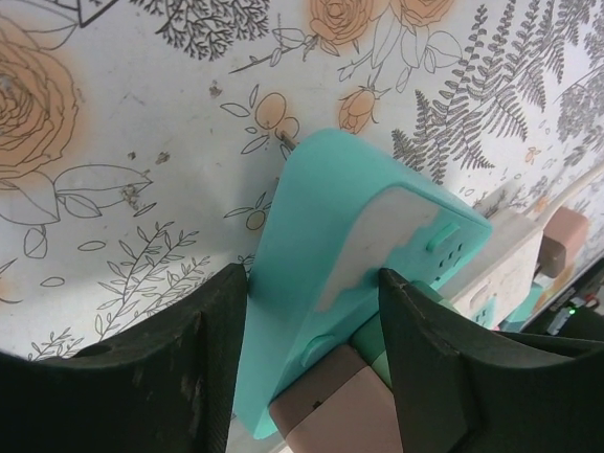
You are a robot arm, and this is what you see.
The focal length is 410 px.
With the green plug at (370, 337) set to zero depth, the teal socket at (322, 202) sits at -47mm.
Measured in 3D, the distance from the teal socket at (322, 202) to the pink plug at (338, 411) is 83mm.
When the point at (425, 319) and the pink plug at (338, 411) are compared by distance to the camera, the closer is the point at (425, 319).
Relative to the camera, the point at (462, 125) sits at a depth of 204mm.
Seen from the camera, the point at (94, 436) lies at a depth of 57mm.
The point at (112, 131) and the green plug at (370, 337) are 119mm apart.
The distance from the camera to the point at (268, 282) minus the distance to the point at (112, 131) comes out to 27mm.
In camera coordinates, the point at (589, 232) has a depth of 421mm.
